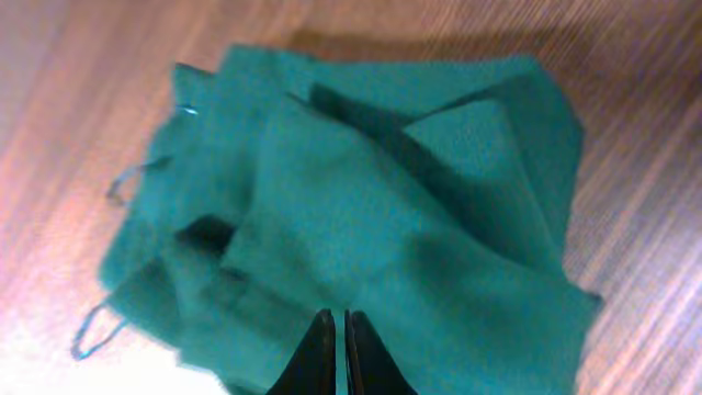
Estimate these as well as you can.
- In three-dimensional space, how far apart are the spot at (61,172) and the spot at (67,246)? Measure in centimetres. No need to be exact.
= 7
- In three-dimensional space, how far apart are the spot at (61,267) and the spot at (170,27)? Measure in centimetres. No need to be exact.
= 23
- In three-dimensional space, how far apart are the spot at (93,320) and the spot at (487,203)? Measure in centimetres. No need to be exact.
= 31
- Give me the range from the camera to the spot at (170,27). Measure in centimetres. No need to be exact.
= 30
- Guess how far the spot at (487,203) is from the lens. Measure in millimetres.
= 172
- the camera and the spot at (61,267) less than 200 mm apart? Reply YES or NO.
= NO
